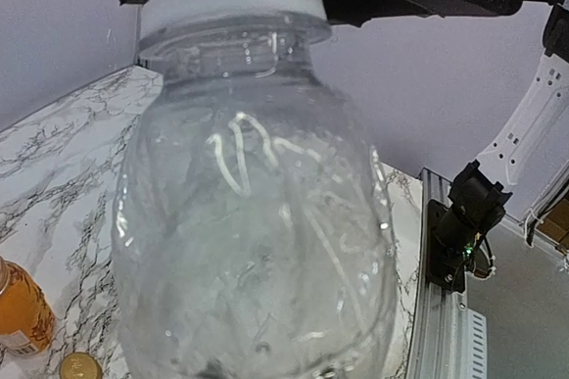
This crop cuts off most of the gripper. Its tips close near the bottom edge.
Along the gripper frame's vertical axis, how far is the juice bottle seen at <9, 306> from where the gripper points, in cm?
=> Move the gripper 6.1cm down.
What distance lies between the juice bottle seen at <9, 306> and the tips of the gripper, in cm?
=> It measures 22.0cm.
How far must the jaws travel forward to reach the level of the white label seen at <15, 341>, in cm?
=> Around 7.4cm forward.
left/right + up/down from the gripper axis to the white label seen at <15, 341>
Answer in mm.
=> You'd move 211mm to the left and 99mm down.
